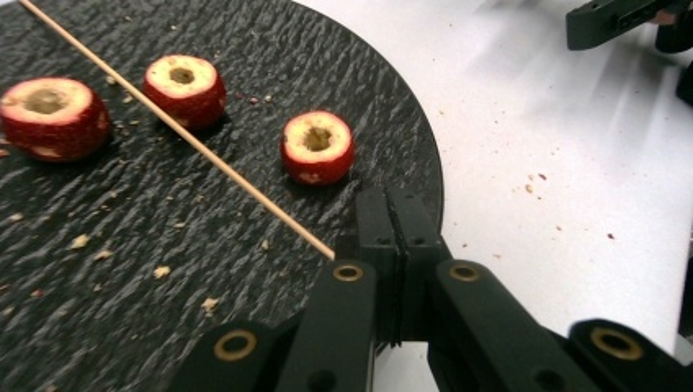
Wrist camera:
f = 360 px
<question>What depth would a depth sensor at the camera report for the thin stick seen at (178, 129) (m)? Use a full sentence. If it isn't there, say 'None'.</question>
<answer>By my estimate, the thin stick seen at (178, 129) is 0.144 m from the camera.</answer>
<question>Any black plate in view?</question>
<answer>Yes</answer>
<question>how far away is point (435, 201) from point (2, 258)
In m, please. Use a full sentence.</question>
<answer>distance from point (2, 258) to point (435, 201) is roughly 0.147 m</answer>
